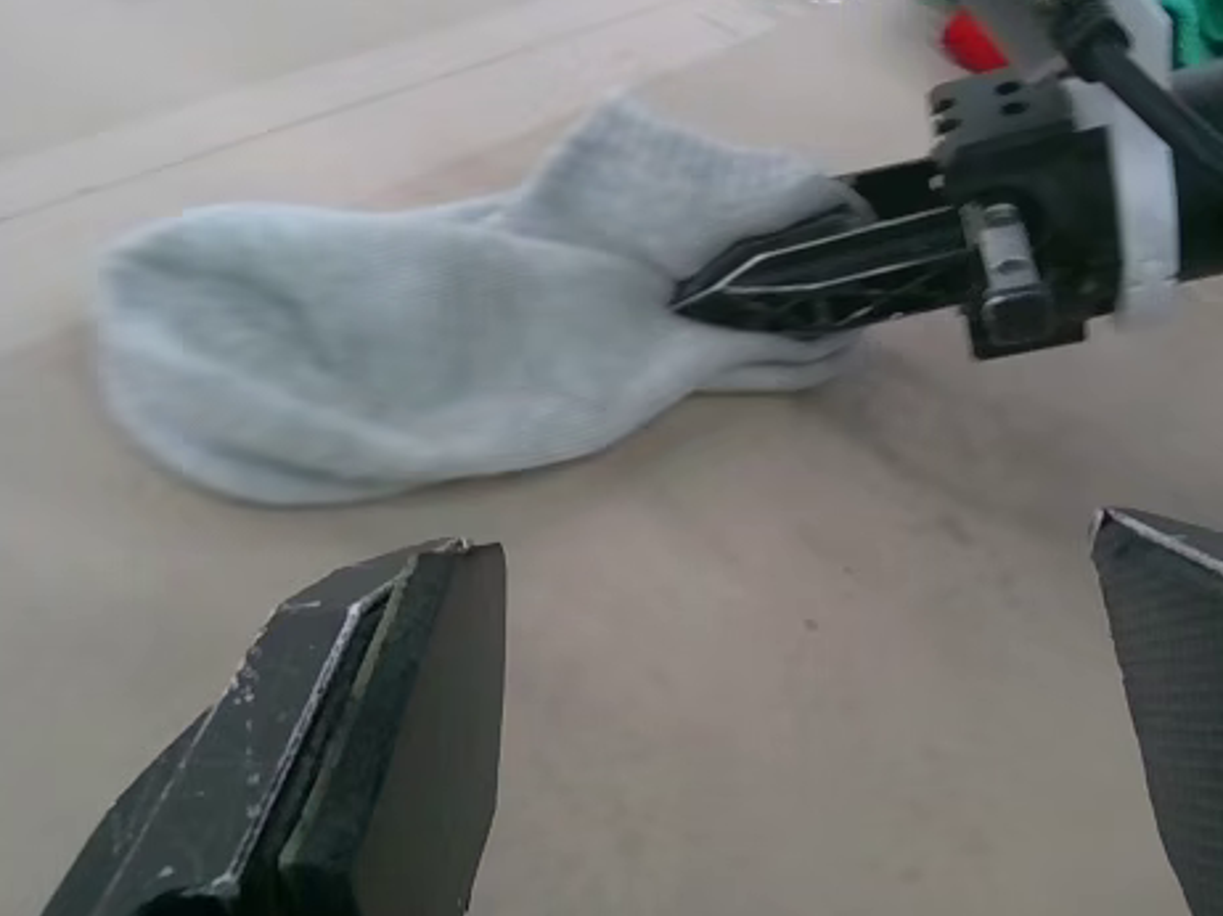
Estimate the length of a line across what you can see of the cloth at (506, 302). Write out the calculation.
Real span ≈ 14.9 cm
Opposite edges: (106, 407), (728, 244)
Span in the image = sqrt((728 - 106)^2 + (407 - 244)^2) = 643 px
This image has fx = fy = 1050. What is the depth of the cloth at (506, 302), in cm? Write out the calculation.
Distance from the camera = focal length * real span / span in the image = 1050 * 14.9 / 643 = 24.3 cm
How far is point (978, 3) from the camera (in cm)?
22.8
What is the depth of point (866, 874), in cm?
19.2
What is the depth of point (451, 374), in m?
0.247
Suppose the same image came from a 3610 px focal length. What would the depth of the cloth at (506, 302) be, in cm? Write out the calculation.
Distance from the camera = focal length * real span / span in the image = 3610 * 14.9 / 643 = 83.7 cm
